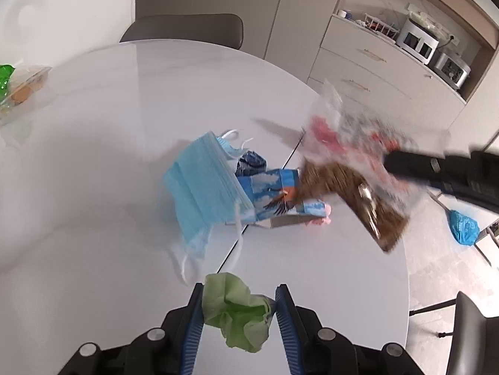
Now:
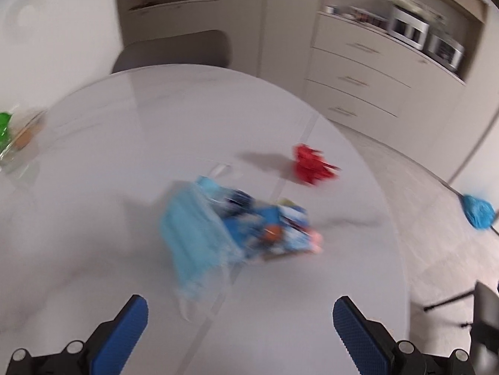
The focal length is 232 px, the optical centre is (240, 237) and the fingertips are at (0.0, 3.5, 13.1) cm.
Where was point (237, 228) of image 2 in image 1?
[250, 187]
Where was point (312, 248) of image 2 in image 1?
[325, 217]
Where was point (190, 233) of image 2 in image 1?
[202, 182]
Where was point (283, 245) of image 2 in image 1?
[298, 208]
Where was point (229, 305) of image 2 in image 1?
[235, 266]
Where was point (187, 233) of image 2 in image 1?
[199, 182]
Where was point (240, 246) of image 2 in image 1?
[253, 205]
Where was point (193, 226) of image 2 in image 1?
[206, 175]
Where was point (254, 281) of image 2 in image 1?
[259, 246]
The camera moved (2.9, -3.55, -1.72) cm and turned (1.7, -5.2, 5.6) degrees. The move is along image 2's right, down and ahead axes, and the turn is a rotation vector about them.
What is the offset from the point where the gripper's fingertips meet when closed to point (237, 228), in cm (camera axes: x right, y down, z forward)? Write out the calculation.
In image 1: (250, 187)
Lens distortion: small
Corrected for the turn = (250, 187) rotated by (-1.7, 5.2, -5.6) degrees = (266, 192)
Shift in y = 192 - 228 = -36 px
Pixels from centre = 192 - 237 = -45 px
Depth = (focal length * move down - pixels from centre * move ahead) / shift = (232 * (-3.55) - (-45) * (-1.72)) / (-36) = (-823.6 - 77.4) / (-36) = -901 / (-36) = 25.0 cm
Right of the camera = (x - centre x) * depth / focal length = (237 - 240) * 25.0 / 232 = -0.3 cm
Down from the camera = (y - centre y) * depth / focal length = (228 - 237) * 25.0 / 232 = -1.0 cm
Offset = (right, down, depth) - fingertips = (-0.3, -1.0, 25.0) - (0.0, 3.5, 13.1) = (-0.3, -4.5, 11.9) cm
Is that point where the fingertips would close? no
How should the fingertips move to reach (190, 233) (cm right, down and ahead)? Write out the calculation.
In image 1: (202, 182)
Lens distortion: small
Corrected for the turn = (202, 182) rotated by (-1.7, 5.2, -5.6) degrees = (219, 193)
Shift in y = 193 - 233 = -40 px
Pixels from centre = 193 - 237 = -44 px
Depth = (focal length * move down - pixels from centre * move ahead) / shift = (232 * (-3.55) - (-44) * (-1.72)) / (-40) = (-823.6 - 75.68) / (-40) = -899.28 / (-40) = 22.5 cm
Right of the camera = (x - centre x) * depth / focal length = (190 - 240) * 22.5 / 232 = -4.8 cm
Down from the camera = (y - centre y) * depth / focal length = (233 - 237) * 22.5 / 232 = -0.4 cm
Offset = (right, down, depth) - fingertips = (-4.8, -0.4, 22.5) - (0.0, 3.5, 13.1) = (-4.8, -3.9, 9.4) cm
Is that point where the fingertips would close? no
